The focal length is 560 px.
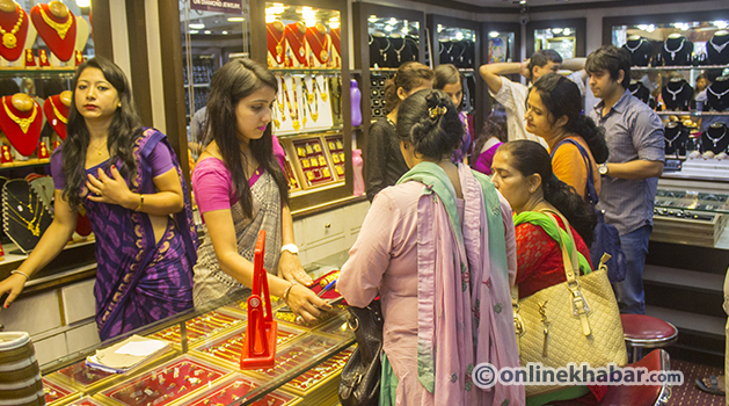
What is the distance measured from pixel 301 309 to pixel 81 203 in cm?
123

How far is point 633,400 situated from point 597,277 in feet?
1.32

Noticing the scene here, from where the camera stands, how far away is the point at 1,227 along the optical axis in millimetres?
2721

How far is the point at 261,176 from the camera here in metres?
2.07

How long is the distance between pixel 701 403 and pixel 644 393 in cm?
173

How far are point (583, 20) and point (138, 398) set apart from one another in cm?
677

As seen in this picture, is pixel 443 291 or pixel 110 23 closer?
pixel 443 291

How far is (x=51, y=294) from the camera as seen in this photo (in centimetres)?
263

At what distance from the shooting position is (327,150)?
4457 millimetres

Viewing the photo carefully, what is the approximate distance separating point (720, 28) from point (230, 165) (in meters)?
6.28

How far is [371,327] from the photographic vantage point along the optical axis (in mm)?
1536

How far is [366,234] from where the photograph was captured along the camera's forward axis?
141 centimetres

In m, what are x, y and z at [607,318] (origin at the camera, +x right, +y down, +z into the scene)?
(0.77, 0.36, 1.77)

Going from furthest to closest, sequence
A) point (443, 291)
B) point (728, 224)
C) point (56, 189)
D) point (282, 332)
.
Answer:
point (728, 224) → point (56, 189) → point (282, 332) → point (443, 291)

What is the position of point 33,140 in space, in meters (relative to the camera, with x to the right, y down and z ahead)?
(-1.63, -0.31, 2.75)

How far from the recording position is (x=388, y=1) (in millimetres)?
5159

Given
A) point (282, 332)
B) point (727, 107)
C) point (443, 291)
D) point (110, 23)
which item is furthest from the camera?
point (727, 107)

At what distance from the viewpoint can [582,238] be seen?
7.03 ft

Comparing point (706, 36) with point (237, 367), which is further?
point (706, 36)

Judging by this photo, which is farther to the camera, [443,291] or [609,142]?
[609,142]

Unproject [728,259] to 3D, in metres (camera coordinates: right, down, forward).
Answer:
(2.20, 0.34, 3.39)

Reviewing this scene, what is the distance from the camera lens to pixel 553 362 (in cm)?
175

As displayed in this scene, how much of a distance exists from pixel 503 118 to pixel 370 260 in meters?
3.03
